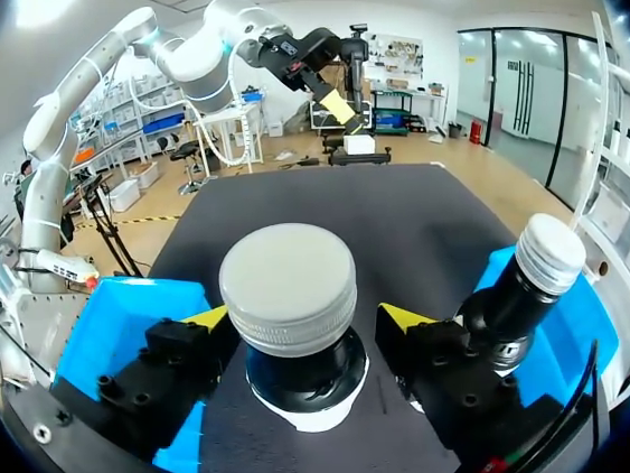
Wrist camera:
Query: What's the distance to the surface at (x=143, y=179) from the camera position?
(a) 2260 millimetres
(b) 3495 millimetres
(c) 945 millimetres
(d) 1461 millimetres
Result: a
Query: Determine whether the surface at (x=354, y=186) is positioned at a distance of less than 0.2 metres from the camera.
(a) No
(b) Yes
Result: a
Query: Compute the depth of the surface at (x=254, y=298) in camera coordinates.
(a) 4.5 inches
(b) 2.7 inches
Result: b
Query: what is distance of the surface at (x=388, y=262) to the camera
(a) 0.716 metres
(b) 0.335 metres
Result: b
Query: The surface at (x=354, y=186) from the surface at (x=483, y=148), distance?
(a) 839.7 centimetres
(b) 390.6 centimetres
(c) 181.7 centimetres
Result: b
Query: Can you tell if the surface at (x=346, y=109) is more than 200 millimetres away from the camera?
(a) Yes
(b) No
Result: a
